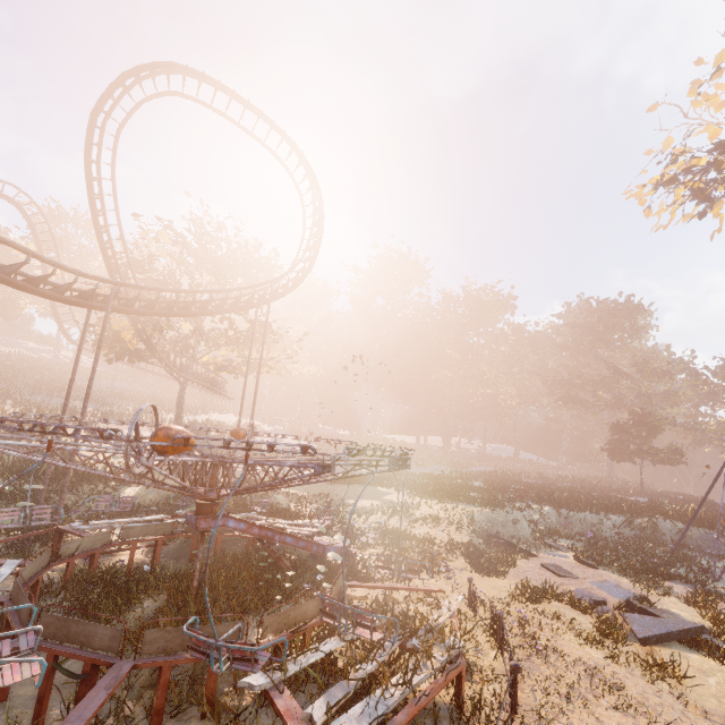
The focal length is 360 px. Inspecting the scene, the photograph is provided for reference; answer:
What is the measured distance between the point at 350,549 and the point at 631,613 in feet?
27.7

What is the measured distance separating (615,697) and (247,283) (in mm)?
31956

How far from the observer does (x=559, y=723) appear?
5762 mm

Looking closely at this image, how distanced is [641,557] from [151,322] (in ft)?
106

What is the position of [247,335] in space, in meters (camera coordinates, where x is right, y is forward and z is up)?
(-9.20, 29.00, 2.13)

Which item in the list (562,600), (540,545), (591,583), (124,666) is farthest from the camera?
(540,545)

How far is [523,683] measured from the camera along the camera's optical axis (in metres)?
6.77

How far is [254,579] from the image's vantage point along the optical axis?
31.0 feet

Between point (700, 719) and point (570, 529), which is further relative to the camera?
point (570, 529)

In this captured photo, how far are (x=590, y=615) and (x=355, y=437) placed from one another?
64982mm

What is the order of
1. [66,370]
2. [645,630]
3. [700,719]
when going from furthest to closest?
1. [66,370]
2. [645,630]
3. [700,719]

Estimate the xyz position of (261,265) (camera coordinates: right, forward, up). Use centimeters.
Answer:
(-843, 3012, 805)

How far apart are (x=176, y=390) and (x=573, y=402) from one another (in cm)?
7176

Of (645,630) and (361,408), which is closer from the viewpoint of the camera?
(645,630)

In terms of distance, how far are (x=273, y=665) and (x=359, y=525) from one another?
40.5ft

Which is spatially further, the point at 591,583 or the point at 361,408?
the point at 361,408

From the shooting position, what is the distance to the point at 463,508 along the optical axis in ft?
69.6

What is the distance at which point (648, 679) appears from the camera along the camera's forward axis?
7.48 metres

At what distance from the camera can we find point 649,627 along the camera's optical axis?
380 inches

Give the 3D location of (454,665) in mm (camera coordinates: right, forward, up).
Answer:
(1534, 6023, -5035)

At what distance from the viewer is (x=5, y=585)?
29.4 feet

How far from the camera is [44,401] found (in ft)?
117

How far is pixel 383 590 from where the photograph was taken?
1001cm
